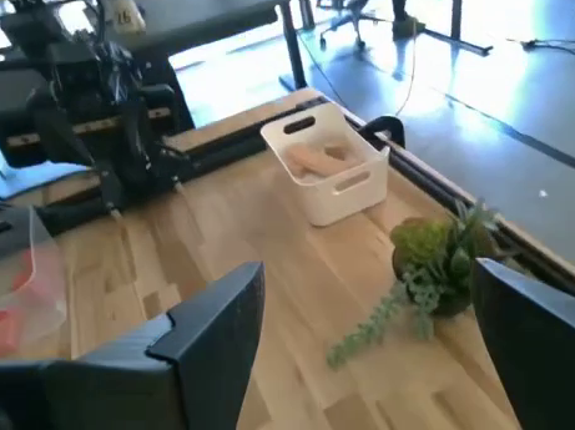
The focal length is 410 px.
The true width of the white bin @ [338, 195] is 5.3 inches.
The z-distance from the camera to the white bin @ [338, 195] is 21.3 inches.
